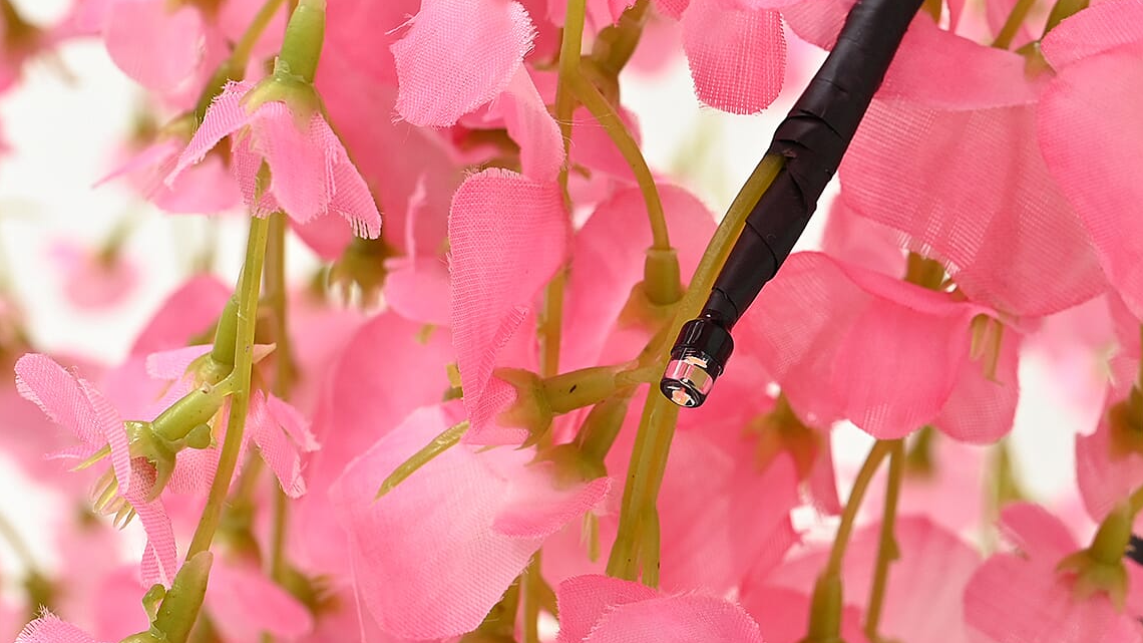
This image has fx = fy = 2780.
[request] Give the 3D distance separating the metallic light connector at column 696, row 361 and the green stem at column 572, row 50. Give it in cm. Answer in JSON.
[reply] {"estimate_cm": 4.5}
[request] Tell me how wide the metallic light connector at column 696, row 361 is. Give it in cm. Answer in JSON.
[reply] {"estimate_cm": 0.6}
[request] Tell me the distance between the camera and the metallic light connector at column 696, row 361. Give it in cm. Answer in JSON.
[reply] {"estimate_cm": 31.7}
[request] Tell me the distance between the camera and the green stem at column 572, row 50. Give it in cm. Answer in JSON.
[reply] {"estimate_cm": 33.5}
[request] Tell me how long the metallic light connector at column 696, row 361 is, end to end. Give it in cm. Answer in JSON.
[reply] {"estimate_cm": 1.1}
